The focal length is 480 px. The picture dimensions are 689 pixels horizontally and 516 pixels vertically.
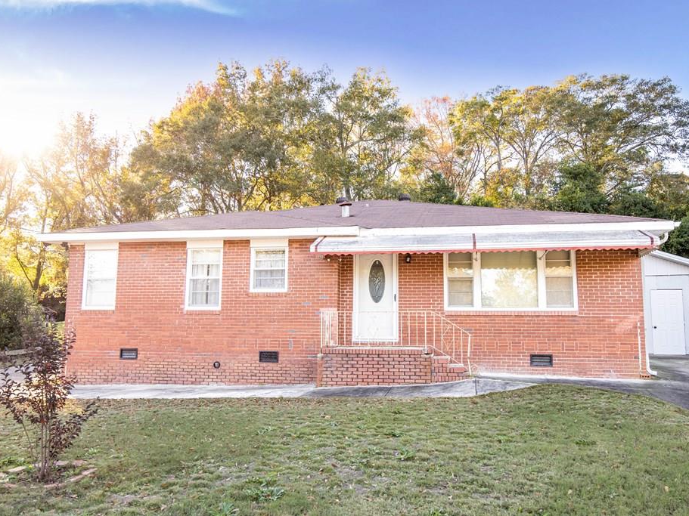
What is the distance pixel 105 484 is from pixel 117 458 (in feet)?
2.93

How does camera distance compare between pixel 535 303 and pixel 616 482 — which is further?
pixel 535 303

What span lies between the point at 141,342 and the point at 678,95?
111 ft

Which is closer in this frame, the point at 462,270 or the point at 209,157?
the point at 462,270

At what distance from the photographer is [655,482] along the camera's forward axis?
185 inches

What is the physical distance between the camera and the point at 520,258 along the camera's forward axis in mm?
11282

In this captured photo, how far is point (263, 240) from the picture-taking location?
12.1 metres

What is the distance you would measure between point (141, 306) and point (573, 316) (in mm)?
10544

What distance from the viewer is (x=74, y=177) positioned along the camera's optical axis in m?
33.2

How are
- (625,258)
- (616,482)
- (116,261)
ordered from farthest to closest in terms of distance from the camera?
(116,261)
(625,258)
(616,482)

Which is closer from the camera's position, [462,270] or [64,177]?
[462,270]

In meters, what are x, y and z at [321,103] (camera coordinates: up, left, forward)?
(9.93, 1.44, 30.81)

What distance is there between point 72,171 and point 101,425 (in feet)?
100

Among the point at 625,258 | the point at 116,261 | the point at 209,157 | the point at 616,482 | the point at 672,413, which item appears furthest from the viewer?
the point at 209,157

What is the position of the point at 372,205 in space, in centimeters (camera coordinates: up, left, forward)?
(175, -93, 1586)

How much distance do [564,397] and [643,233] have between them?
14.3 ft

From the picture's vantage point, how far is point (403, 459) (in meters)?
5.68

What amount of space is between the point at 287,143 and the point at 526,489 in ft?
93.3

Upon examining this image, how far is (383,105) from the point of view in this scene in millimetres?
30574

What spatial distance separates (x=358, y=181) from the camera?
28.1m

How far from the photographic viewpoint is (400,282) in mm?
11784

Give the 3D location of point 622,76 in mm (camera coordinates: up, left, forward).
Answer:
(11656, -17869, 30438)

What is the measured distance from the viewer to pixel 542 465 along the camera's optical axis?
5322mm
